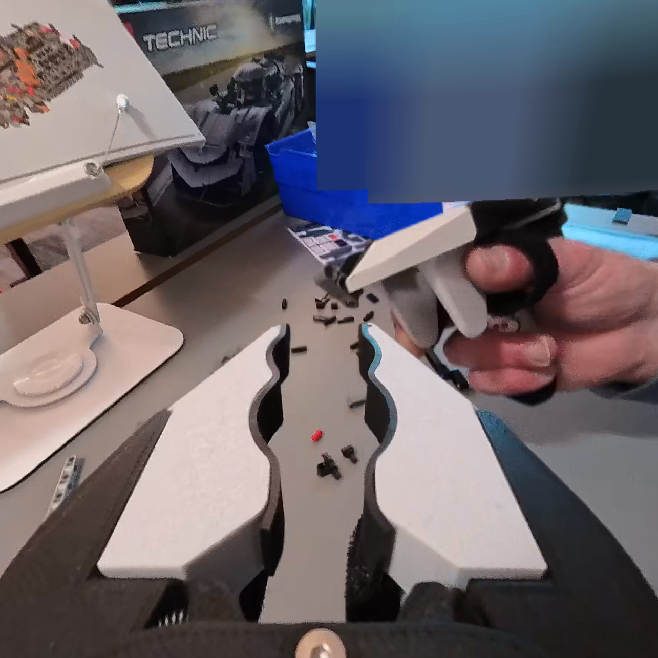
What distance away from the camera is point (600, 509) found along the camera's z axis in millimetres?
269

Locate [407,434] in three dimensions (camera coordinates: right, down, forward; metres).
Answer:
(0.017, 0.023, 0.085)

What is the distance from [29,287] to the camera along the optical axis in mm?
551

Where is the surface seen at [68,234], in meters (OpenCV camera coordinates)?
(-0.223, -0.077, 0.363)

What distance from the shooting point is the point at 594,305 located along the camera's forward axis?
0.217 m

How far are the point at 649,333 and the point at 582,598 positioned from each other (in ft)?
0.750

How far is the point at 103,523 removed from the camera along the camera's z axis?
6.6 centimetres

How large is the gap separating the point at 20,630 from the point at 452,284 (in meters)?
0.180

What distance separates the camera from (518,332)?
233 millimetres

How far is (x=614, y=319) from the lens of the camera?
0.736ft

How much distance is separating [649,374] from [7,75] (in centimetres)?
48.8

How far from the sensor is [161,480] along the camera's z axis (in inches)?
2.91

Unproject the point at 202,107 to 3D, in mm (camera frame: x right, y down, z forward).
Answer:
(-166, -284, 577)

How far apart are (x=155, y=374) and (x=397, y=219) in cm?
35.2

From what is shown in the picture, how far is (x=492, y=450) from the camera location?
0.081m

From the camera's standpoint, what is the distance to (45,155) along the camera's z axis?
12.75 inches
